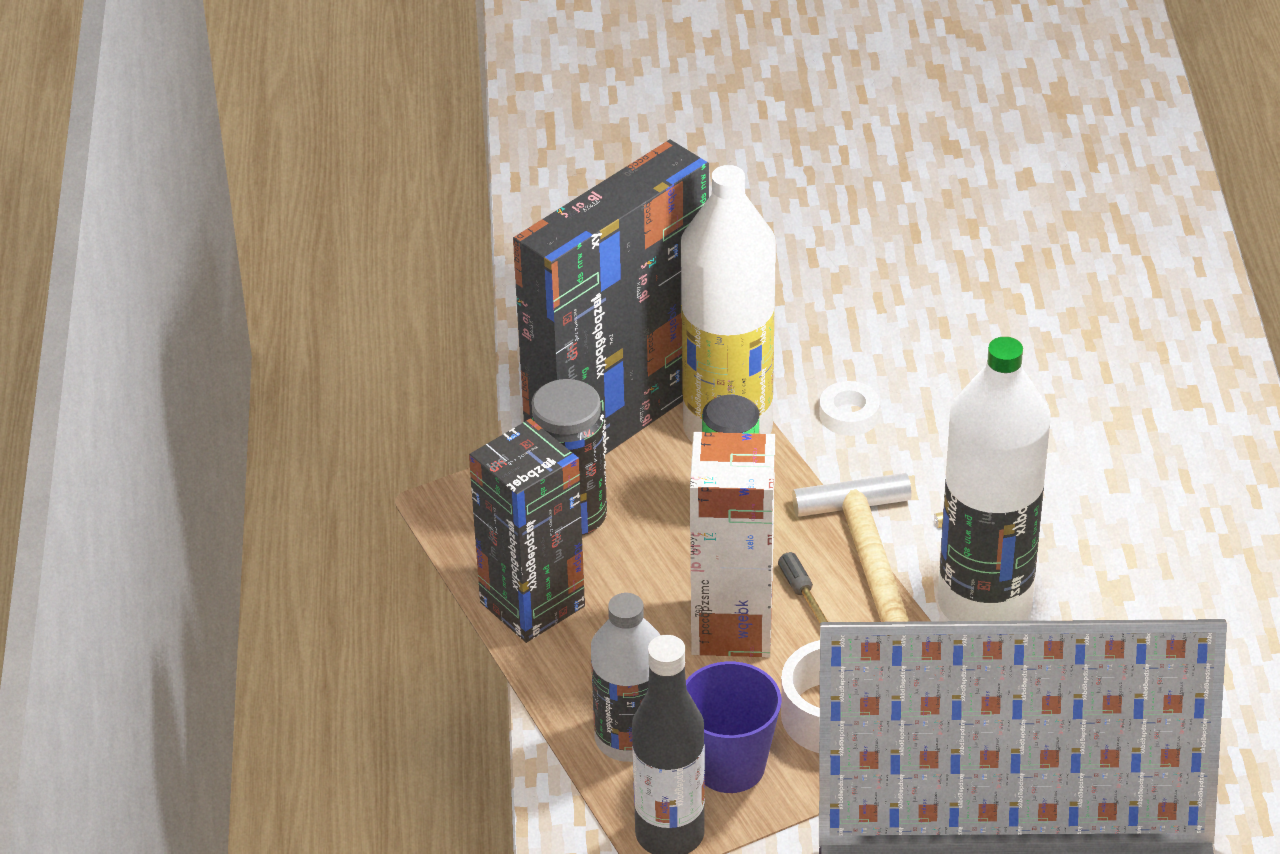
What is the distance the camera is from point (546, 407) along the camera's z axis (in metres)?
2.89

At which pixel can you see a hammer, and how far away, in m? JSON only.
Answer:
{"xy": [863, 529], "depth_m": 2.943}

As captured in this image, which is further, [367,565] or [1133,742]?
[367,565]

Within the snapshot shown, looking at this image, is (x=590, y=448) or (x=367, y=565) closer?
(x=590, y=448)

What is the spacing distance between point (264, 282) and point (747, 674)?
5.419ft

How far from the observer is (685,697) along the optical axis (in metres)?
2.59

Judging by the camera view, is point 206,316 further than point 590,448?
Yes

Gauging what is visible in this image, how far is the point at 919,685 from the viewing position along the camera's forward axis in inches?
103.67

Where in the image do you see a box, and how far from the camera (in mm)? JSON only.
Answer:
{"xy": [528, 529], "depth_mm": 2787}

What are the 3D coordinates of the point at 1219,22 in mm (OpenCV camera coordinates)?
(849, -593, 4613)

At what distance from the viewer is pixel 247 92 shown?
4532 mm

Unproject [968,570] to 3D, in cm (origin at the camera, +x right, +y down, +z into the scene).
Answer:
(29.6, 12.9, 283.4)

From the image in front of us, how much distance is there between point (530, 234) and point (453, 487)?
11.66 inches

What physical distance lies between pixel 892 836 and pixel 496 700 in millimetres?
1056

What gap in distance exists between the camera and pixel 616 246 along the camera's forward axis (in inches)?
114.13

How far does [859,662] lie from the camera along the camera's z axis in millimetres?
2626

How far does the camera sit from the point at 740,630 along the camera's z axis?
283.8 centimetres

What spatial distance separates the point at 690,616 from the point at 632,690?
204mm

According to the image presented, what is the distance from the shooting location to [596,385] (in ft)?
9.80
